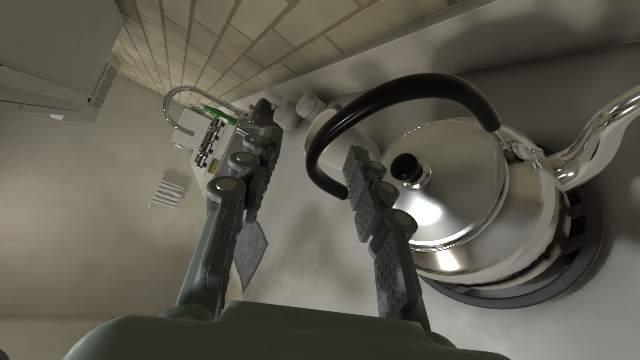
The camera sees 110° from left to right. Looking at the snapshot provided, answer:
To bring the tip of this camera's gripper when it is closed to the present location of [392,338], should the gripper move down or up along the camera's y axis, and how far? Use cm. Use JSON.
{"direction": "down", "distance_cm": 4.3}

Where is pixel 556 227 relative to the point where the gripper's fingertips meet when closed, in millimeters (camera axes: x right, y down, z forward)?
(164, 43, 5)

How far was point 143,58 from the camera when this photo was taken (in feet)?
3.965

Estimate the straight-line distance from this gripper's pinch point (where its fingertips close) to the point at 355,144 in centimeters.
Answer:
20.8

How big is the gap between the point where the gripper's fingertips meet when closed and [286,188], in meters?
0.477

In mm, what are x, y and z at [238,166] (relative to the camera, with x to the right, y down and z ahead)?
(-37, -6, 105)

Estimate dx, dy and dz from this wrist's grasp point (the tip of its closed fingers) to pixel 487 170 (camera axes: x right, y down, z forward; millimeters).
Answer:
(114, 5, 1)

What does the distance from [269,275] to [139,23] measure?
89.2 centimetres

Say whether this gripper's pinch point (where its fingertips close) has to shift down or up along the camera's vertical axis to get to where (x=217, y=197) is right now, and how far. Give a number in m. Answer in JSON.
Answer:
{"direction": "down", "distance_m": 0.017}

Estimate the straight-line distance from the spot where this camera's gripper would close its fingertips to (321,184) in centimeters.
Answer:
3.9

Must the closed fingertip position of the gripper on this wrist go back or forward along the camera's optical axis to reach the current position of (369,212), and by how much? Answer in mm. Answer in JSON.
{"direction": "back", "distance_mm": 40}

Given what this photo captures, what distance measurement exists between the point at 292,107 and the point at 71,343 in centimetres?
354.9

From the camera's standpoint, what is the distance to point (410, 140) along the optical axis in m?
0.202

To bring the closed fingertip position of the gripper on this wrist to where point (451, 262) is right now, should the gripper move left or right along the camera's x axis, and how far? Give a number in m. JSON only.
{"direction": "right", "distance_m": 0.098}

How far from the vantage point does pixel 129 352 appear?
0.032 metres

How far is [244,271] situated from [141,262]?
310.9cm

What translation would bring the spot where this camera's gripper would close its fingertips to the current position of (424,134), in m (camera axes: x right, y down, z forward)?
(0.093, -0.028, 0.044)

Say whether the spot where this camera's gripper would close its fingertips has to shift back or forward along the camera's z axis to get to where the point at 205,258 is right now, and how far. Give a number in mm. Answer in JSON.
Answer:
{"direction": "back", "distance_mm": 86}

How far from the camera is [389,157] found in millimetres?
215

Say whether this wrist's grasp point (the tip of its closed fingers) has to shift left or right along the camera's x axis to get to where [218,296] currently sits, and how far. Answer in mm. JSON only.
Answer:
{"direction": "left", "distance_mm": 24}
